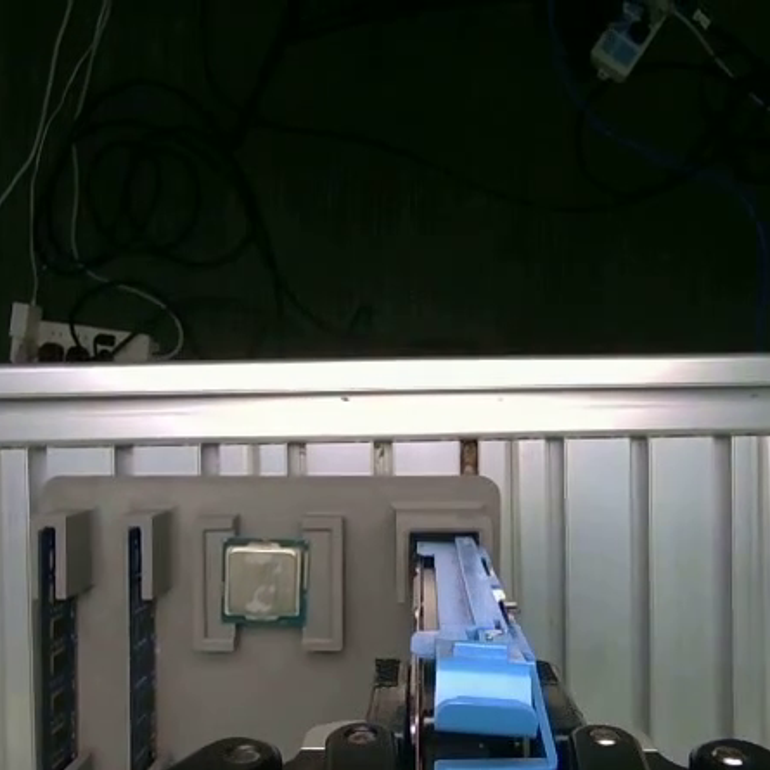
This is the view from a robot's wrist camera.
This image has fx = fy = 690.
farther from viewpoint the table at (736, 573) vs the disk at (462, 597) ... table
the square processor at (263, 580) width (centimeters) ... 4
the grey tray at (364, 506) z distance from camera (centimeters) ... 31
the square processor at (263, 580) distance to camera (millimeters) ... 296
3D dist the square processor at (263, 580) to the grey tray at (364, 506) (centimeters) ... 5
